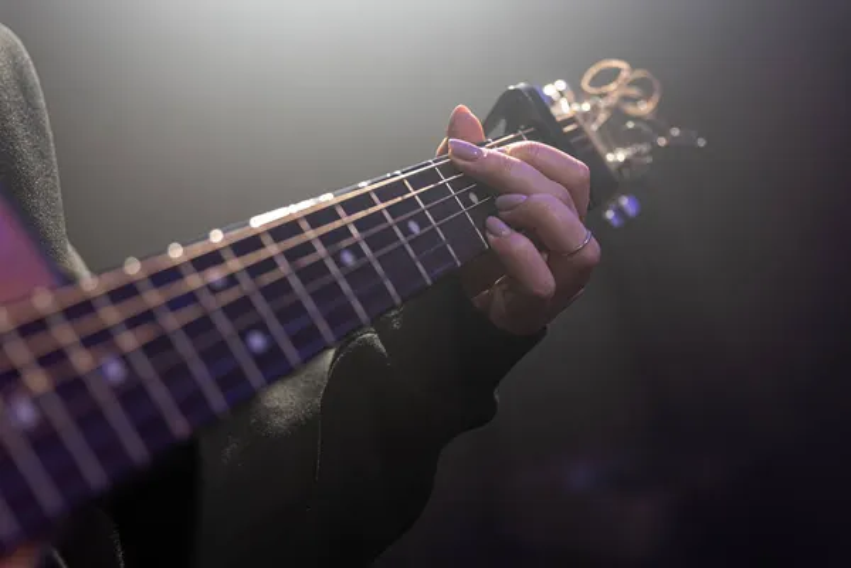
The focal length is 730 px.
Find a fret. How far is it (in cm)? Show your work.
Pixel: (102, 396)
Edges: (51, 313), (131, 467)
Apparent size = √((131 − 51)² + (467 − 313)²) = 174 px
Physical size ≈ 4.9 cm
Distance from the camera = focal length × physical size / apparent size = 730 × 4.9 / 174 = 20.6 cm
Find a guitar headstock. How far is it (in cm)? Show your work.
Pixel: (619, 125)
Edges: (589, 68), (638, 210)
Apparent size = √((638 − 589)² + (210 − 68)²) = 150 px
Physical size ≈ 10.2 cm
Distance from the camera = focal length × physical size / apparent size = 730 × 10.2 / 150 = 49.6 cm
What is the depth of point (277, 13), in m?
0.588
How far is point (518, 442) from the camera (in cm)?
59.1
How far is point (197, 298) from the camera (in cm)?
23.2
